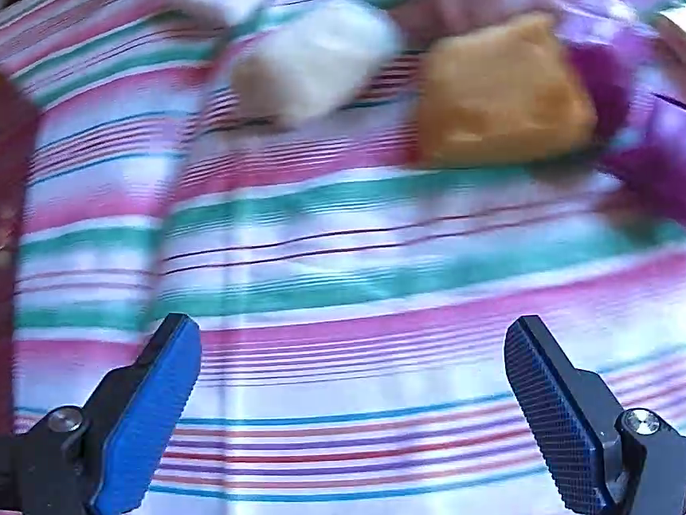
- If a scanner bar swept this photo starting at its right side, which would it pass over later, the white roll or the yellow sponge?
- The white roll.
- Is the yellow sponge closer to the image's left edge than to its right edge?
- No.
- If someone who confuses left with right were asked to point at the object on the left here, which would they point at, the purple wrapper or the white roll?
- The purple wrapper.
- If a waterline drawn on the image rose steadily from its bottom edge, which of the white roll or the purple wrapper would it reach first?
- The purple wrapper.
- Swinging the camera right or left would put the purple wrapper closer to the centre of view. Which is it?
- Right.
